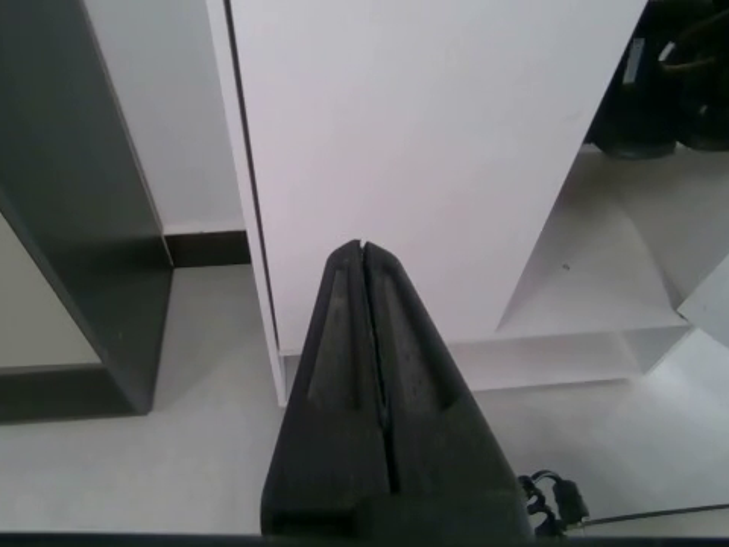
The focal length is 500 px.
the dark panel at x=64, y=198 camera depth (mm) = 391
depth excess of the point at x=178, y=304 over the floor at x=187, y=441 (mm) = 121
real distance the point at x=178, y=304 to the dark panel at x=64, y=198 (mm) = 299
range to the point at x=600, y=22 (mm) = 278
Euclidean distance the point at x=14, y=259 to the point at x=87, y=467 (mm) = 290
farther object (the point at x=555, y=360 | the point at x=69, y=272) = point at x=555, y=360
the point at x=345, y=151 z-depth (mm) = 317
